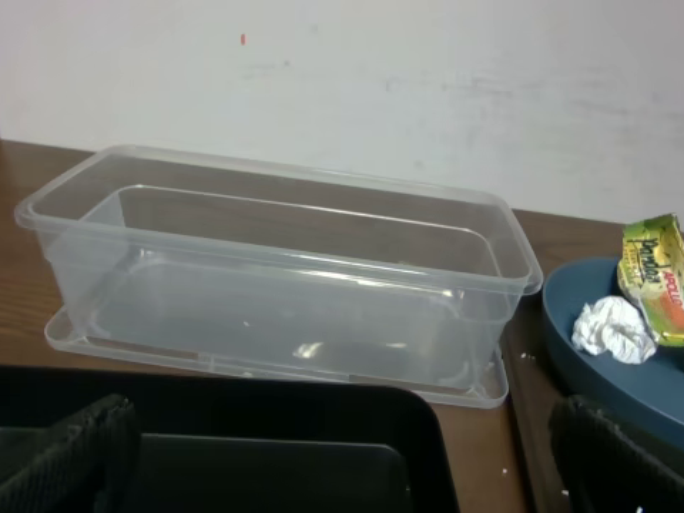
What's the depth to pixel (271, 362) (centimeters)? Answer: 31.8 centimeters, roughly.
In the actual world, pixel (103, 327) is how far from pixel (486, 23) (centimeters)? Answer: Close to 48.5 centimeters.
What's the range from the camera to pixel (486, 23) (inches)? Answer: About 20.0 inches from the camera.
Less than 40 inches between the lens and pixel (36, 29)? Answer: Yes.
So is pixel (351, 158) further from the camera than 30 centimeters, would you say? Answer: Yes.
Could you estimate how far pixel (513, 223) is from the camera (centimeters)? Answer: It's 32.6 centimeters away.
